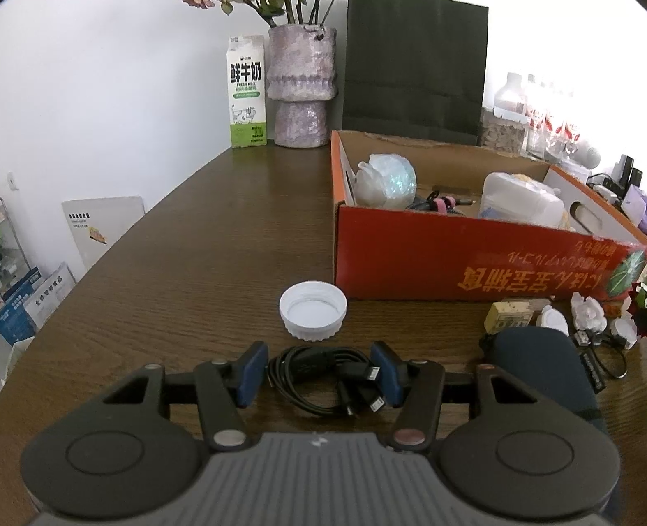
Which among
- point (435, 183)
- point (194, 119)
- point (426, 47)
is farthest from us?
point (194, 119)

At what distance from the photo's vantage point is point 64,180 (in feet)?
2.45

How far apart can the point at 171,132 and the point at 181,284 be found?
61.5 centimetres

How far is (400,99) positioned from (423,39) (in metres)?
0.12

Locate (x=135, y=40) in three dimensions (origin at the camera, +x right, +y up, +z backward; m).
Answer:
(-0.466, 0.563, -0.507)

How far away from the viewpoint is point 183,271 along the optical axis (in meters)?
0.24

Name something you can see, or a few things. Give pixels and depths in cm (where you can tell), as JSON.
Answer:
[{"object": "milk carton", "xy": [247, 91], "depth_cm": 50.8}, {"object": "coiled black cable", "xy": [323, 359]}, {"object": "brown table", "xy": [179, 252], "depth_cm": 26.2}, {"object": "white screw cap", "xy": [313, 316], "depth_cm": 18.0}]

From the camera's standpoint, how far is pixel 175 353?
0.17 metres

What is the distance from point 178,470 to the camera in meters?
0.04

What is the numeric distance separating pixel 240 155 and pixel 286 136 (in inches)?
3.76

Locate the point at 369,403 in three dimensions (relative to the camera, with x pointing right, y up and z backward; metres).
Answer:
(0.022, -0.065, -0.132)

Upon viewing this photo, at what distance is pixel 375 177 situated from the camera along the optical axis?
0.28 metres

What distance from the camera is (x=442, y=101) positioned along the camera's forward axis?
1.518 feet

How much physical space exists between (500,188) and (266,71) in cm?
46.3

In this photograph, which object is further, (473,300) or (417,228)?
(473,300)

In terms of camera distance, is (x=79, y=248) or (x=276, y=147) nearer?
(x=276, y=147)

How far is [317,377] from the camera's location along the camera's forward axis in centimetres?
15.5

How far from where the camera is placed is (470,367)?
0.16m
